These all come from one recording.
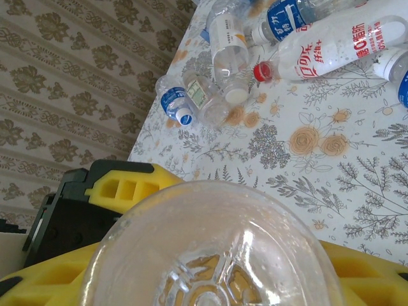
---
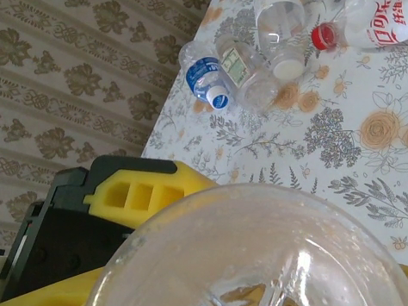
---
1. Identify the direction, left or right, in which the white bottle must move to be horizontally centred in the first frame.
left
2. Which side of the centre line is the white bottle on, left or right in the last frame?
right
